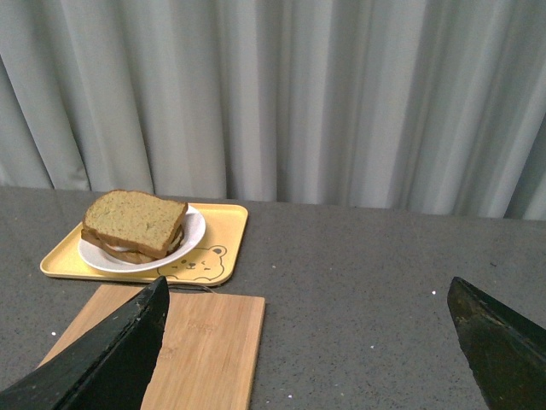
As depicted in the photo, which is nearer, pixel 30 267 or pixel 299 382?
pixel 299 382

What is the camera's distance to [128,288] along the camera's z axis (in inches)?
19.19

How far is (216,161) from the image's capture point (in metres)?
0.710

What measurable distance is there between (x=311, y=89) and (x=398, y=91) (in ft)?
0.509

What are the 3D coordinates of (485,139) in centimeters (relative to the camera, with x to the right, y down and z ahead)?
(41.1, -13.5, 65.2)

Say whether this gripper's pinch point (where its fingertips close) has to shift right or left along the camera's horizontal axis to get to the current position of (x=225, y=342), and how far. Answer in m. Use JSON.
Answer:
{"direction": "left", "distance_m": 0.064}

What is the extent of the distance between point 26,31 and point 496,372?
2.581 feet

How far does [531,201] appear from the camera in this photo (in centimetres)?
67.6

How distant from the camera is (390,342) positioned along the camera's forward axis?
422 millimetres

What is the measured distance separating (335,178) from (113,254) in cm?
45.7

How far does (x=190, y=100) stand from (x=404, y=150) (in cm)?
42.3

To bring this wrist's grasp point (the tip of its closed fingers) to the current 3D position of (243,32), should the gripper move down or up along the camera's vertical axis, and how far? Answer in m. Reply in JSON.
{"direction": "up", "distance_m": 0.322}

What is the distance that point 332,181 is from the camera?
0.730 metres

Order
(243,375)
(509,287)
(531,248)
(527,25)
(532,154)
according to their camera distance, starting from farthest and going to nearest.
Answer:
(532,154)
(531,248)
(527,25)
(509,287)
(243,375)

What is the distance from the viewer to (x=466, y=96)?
0.591 meters

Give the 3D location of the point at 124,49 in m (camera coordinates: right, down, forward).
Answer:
(-0.270, -0.289, 0.609)

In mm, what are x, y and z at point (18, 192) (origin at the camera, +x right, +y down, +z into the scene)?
(-587, -38, 774)

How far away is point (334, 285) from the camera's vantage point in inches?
20.05

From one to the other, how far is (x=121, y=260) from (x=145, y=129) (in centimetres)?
30.1

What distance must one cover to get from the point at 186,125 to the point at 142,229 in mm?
238

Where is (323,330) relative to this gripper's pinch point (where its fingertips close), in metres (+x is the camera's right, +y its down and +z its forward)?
(0.057, 0.133, 0.337)

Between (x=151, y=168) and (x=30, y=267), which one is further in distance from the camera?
(x=151, y=168)

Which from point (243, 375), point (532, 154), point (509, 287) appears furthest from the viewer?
point (532, 154)

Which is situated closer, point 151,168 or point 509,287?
point 509,287

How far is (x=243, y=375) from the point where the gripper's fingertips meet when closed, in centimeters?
29.9

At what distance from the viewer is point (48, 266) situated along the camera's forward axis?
540 mm

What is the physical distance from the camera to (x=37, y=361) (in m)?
0.398
